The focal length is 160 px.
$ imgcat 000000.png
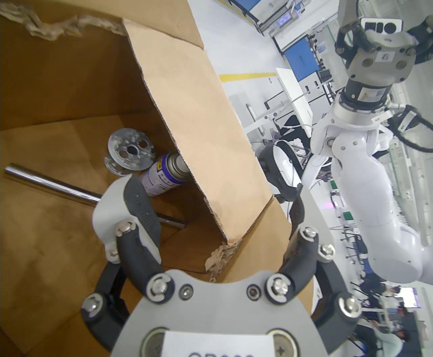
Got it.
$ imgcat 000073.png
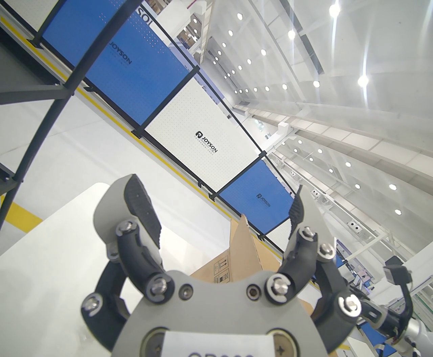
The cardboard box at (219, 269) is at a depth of 39.7 cm.
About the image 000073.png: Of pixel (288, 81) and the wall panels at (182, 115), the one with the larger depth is pixel (288, 81).
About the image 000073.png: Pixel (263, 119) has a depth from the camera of 1013.8 cm.
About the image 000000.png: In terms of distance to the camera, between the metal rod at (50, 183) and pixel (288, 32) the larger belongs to pixel (288, 32).
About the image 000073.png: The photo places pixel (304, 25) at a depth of 628.7 cm.
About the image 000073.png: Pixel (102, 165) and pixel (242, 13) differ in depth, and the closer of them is pixel (102, 165).
